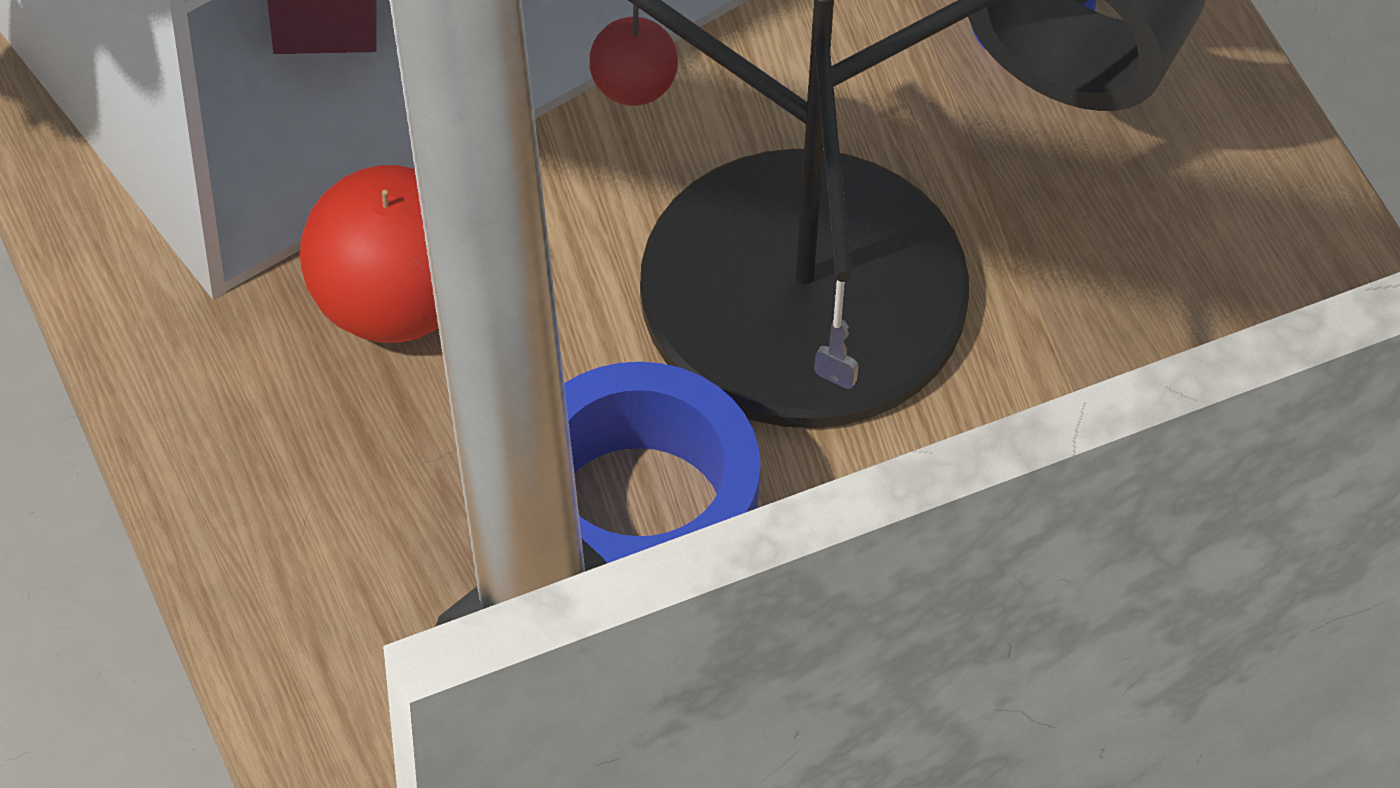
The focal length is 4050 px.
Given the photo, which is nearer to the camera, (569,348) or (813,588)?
(813,588)

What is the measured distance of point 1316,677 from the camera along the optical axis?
1.391 meters

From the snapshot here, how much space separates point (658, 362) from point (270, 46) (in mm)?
258

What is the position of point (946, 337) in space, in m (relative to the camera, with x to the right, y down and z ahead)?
(0.113, -0.026, 1.859)

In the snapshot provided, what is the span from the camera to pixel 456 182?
1406mm

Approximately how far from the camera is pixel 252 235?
1892 mm

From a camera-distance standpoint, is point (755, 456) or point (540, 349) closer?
point (540, 349)

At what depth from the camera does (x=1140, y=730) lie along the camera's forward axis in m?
1.364

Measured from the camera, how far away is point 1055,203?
1919 millimetres

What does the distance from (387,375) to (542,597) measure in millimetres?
713

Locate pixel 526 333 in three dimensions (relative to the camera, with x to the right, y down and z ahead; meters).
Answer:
(-0.063, -0.022, 1.480)

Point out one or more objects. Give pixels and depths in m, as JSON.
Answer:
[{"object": "key", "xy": [836, 359], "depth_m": 1.708}]

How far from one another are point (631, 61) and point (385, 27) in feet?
0.701

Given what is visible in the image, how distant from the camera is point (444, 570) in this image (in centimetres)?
180.2

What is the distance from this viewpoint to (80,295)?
6.169 feet

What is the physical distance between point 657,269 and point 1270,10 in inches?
55.37

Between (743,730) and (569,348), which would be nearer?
(743,730)

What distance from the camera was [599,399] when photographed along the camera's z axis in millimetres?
1797
